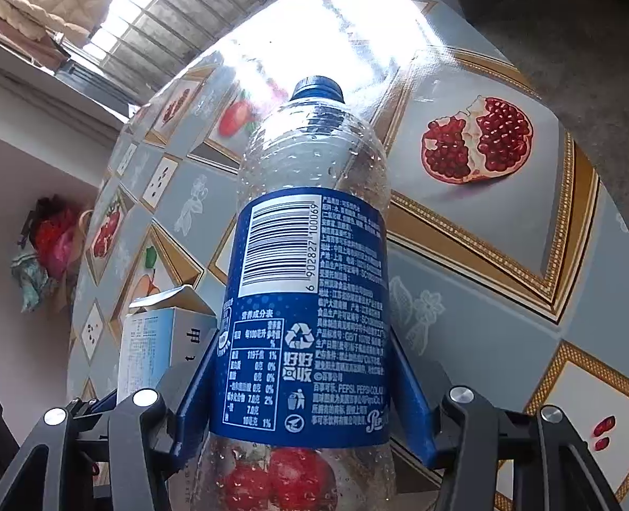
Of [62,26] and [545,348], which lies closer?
[545,348]

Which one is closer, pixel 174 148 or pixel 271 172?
pixel 271 172

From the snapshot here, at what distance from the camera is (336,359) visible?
82mm

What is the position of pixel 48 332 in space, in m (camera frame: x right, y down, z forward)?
(-1.267, 0.372, 1.156)

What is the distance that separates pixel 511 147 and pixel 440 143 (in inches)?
1.51

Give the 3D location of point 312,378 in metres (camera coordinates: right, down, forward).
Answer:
(0.000, 0.031, 0.079)

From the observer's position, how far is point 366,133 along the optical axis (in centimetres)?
12.0

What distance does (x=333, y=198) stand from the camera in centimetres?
10.1

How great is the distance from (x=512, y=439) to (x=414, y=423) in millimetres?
27

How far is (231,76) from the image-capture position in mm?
329

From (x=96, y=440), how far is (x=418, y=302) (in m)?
0.13

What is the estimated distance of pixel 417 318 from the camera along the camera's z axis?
0.445 ft

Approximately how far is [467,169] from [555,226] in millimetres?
51

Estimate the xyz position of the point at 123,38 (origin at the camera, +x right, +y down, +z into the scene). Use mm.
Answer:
(-1348, -1561, 1657)

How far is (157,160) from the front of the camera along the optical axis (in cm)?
37.1

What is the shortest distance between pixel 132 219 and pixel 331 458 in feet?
1.25

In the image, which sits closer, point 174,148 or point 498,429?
point 498,429

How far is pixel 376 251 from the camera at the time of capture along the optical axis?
10.4 cm

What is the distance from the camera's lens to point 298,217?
0.322ft

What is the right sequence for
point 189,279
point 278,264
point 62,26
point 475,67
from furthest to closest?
1. point 62,26
2. point 189,279
3. point 475,67
4. point 278,264

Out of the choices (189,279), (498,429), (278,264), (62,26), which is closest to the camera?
(498,429)

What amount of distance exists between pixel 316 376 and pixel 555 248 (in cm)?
10.9

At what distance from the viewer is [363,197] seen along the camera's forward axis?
0.350 ft
